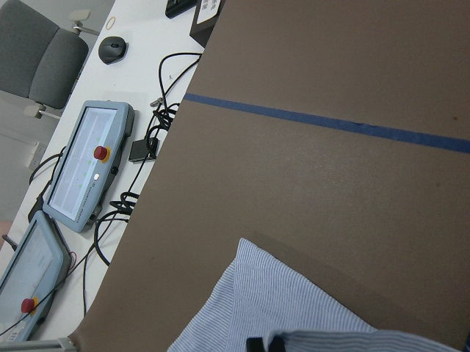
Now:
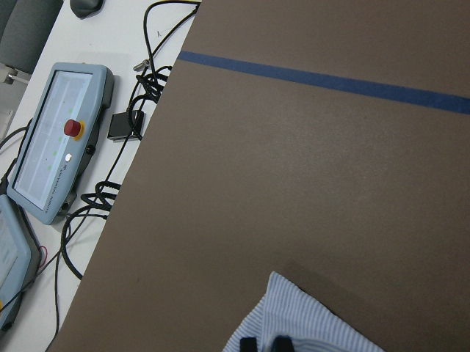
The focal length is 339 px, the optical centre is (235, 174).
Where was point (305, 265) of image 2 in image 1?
[263, 234]
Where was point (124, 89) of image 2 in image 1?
[142, 121]
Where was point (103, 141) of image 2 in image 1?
[125, 163]
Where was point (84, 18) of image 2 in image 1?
[109, 64]
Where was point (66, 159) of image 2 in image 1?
[94, 178]
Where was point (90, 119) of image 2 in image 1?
[115, 145]
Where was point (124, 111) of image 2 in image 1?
[142, 138]
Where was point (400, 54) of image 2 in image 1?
[322, 96]
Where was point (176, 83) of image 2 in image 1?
[182, 117]
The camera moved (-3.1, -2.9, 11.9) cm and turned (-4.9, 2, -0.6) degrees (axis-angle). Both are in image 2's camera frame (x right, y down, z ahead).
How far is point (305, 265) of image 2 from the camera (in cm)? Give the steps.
Same point in image 1: (263, 234)
Lens distortion: small
With the camera's turn undone = (263, 234) rotated by (4.9, -2, 0.6) degrees = (250, 205)
Parallax in y = 205 - 265 = -60 px
Pixels from centre = 205 - 174 = 31 px
Depth = (focal length · move down - pixels from centre · move ahead) / parallax = (339 · (-2.9) - 31 · 11.9) / (-60) = (-983.1 - 368.9) / (-60) = -1352 / (-60) = 22.5 cm
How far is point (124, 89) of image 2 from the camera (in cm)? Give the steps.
Same point in image 1: (142, 121)
Lens distortion: small
With the camera's turn undone = (142, 121) rotated by (4.9, -2, 0.6) degrees = (128, 89)
Parallax in x = 128 - 124 = 4 px, too small to triangulate
Depth ≈ 59.8 cm
